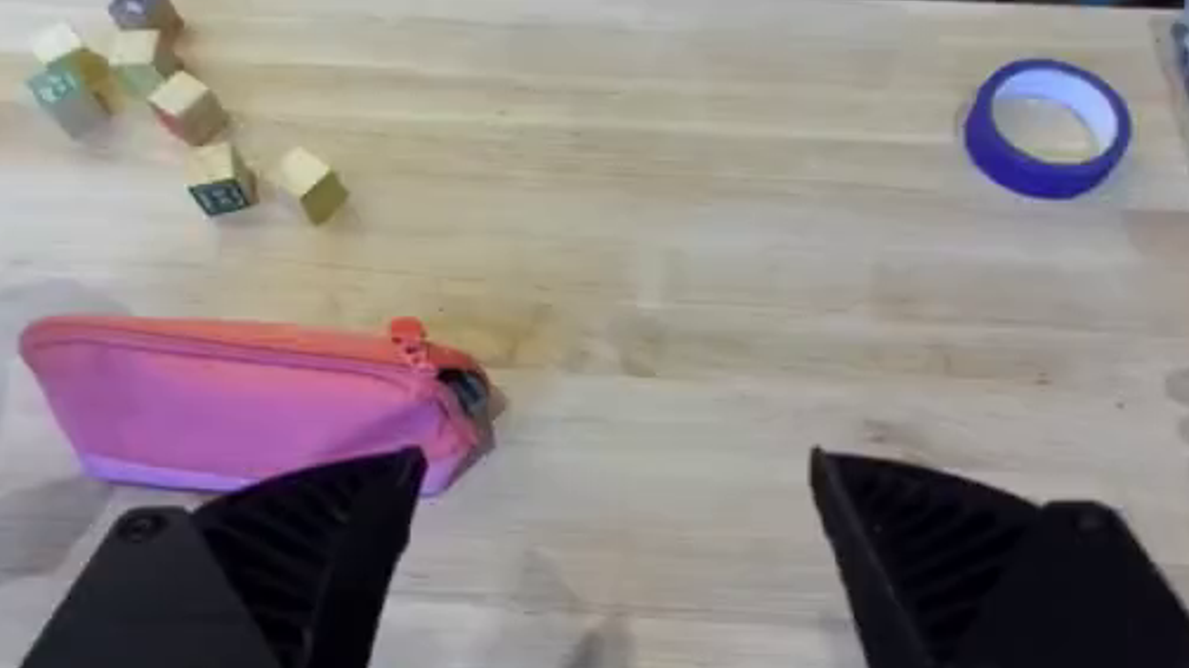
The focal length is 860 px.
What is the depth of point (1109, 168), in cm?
53.8
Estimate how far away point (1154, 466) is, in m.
0.477
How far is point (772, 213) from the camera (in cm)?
55.1
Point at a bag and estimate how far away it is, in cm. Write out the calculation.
Position in the image: (204, 404)
Opposite edges: (50, 402), (486, 406)
Size in the image = sqrt((486 - 50)^2 + (406 - 402)^2) = 436 px
True size: about 22.0 cm
Depth = focal length * true size / size in the image = 860 * 22.0 / 436 = 43.4 cm
